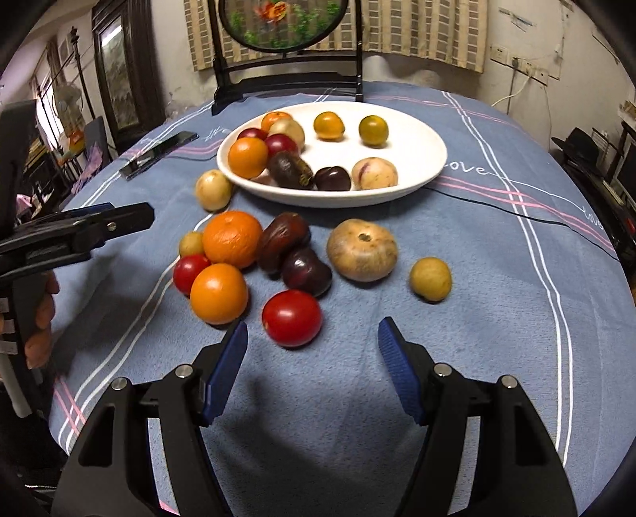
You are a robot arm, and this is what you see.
What is the depth value of the spot at pixel (105, 251) (m)? Number only. 0.196
Which object lies further away from the lens, the spot at pixel (428, 297) or the spot at pixel (375, 155)? spot at pixel (375, 155)
What is the distance between the camera and the spot at pixel (336, 293) (m)? Number only. 0.152
